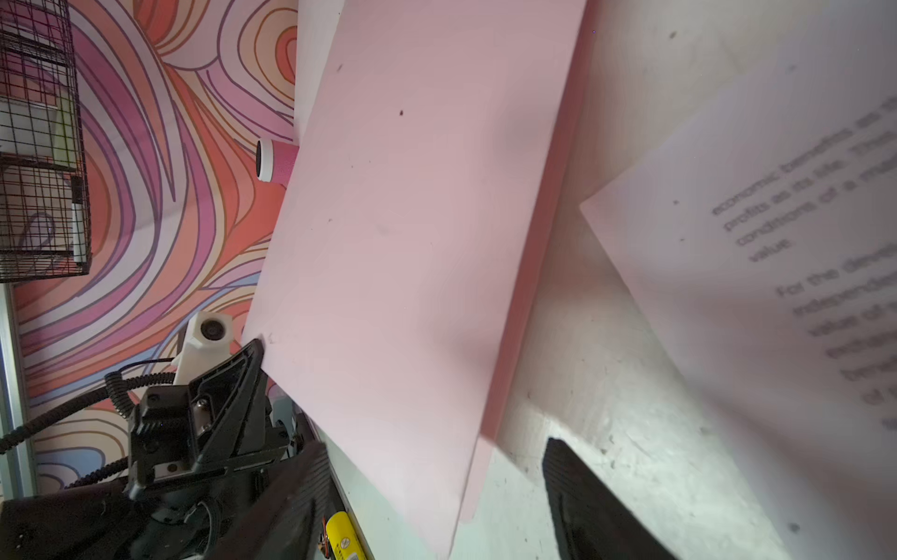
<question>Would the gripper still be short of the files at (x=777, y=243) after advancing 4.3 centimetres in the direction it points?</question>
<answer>No.</answer>
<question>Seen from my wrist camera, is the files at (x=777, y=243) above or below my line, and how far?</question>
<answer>Approximately 5.7 centimetres up.</answer>
